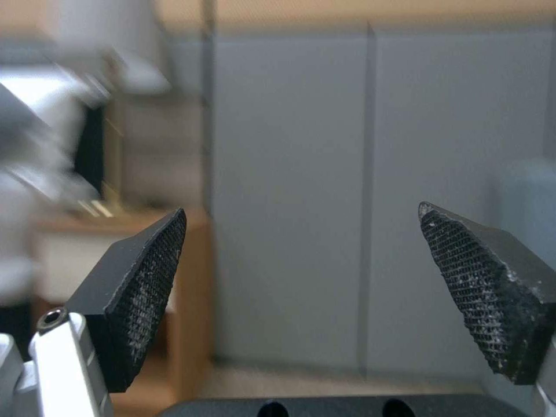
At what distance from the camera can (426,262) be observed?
34.41 inches

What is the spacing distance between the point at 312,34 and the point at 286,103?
17.2cm

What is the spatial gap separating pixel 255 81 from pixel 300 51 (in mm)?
156

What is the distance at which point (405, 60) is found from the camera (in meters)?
0.836

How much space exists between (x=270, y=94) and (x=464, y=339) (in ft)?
2.765

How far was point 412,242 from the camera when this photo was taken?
34.40 inches

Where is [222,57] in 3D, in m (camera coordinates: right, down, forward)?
(-0.179, -0.361, 0.893)

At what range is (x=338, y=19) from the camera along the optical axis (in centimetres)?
83.5

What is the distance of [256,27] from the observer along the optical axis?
86.5 centimetres

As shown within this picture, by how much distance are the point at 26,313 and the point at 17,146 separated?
14.18 inches

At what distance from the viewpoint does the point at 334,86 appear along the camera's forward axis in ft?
2.849

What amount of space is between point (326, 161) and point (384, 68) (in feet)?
0.892

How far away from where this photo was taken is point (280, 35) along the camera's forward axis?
0.862 metres

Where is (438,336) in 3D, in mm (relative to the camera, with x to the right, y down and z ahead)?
(501, 303, 875)

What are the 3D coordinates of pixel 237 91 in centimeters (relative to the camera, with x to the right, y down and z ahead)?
(-13.3, -28.2, 90.5)

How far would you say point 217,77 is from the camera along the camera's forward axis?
90.5 cm

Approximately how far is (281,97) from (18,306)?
2.854 ft

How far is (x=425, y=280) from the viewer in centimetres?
87.0
